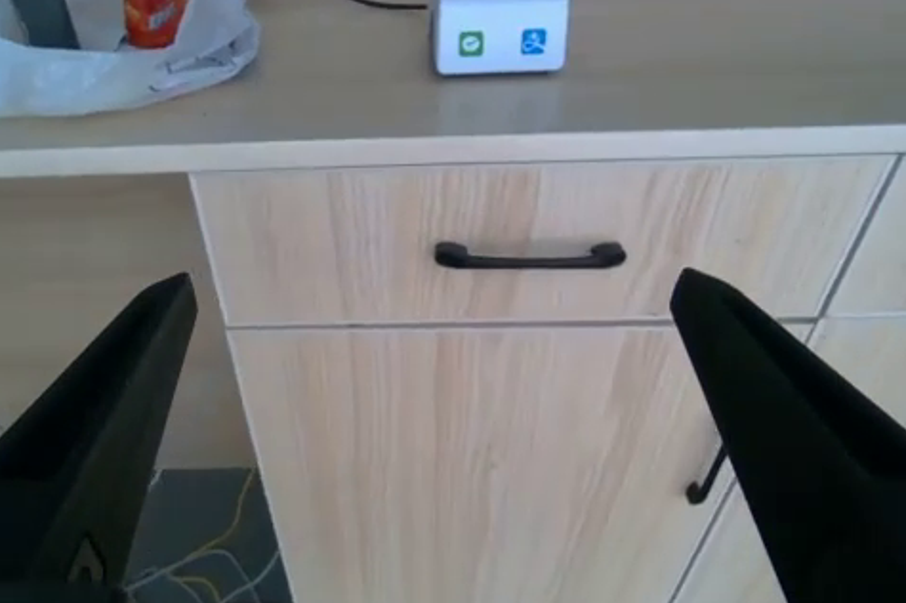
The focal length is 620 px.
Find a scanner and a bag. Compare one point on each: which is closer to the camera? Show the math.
Scanner: at (496, 20), depth ≈ 40.6 cm
Bag: at (52, 60), depth ≈ 33.5 cm
Compare the depths: 33.5 < 40.6
Closer: bag
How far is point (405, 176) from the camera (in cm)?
36.6
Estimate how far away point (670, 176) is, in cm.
36.0
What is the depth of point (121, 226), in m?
0.840
